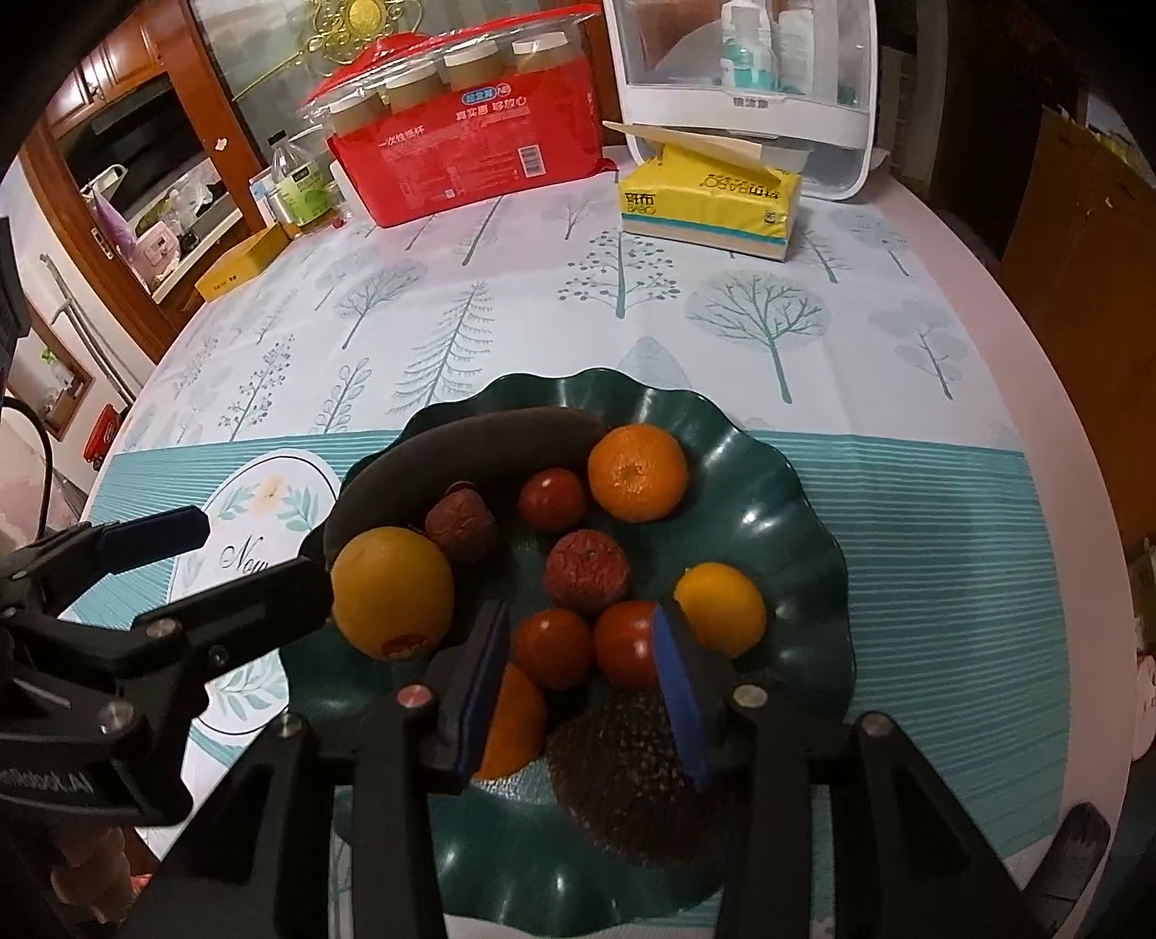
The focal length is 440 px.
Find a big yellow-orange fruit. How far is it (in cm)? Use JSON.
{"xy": [391, 575], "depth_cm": 14.7}
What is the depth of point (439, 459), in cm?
18.6
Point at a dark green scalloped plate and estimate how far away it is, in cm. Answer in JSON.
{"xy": [515, 865], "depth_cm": 11.8}
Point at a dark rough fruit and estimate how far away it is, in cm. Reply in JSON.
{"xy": [463, 526], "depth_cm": 17.1}
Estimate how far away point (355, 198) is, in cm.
46.0
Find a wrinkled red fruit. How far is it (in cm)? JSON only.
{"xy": [587, 568], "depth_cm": 15.6}
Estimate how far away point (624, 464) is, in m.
0.168
